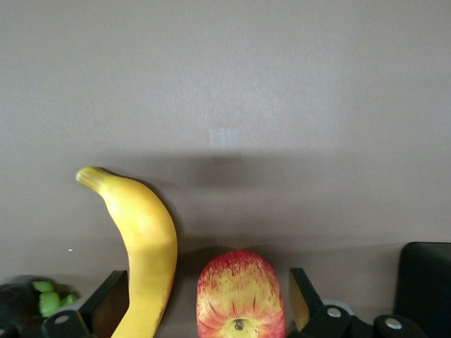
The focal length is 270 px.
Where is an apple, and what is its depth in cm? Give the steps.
Location: (240, 303)
Opposite edges: (197, 293), (280, 293)
Size in pixels = 280 - 197 = 83 px
True size ≈ 5.9 cm
Depth = focal length * true size / size in pixels = 270 * 5.9 / 83 = 19.2 cm
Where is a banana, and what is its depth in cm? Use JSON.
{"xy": [141, 217], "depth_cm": 20.3}
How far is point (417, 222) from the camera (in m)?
0.23
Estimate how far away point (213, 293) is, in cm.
18.5
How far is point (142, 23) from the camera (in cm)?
20.8
